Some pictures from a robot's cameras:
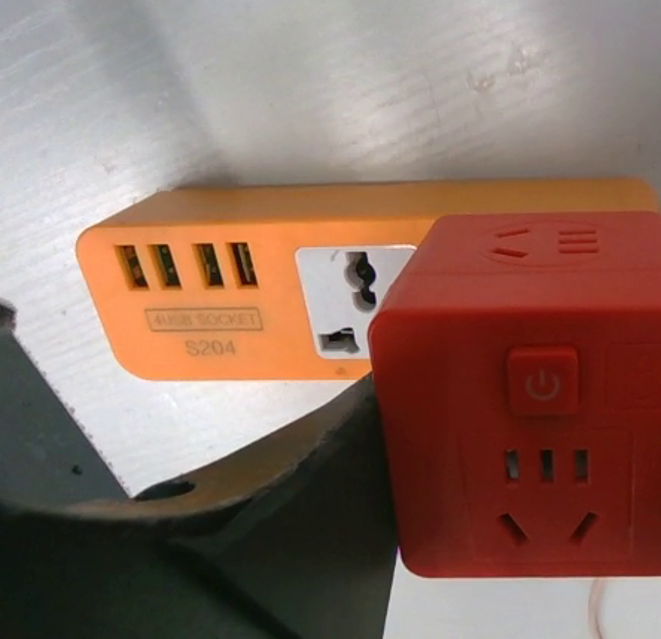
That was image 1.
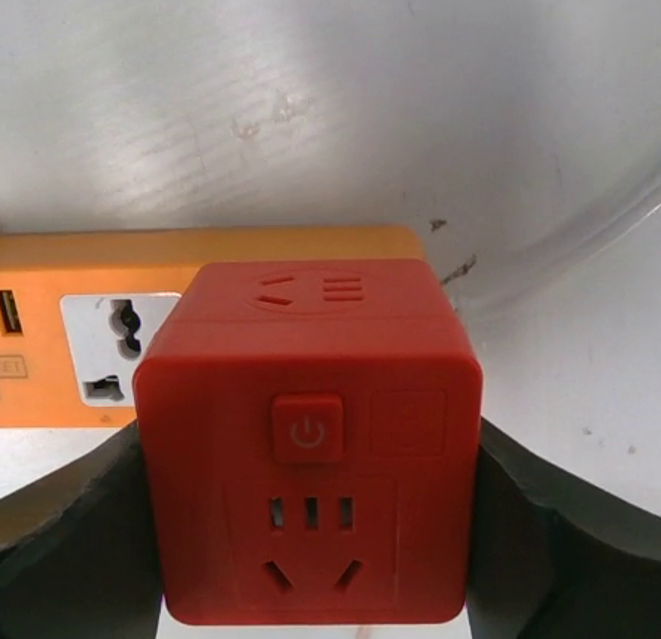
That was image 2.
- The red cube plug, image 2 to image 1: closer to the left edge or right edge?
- right edge
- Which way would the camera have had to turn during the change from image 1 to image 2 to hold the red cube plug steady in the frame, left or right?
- left
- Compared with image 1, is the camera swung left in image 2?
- no
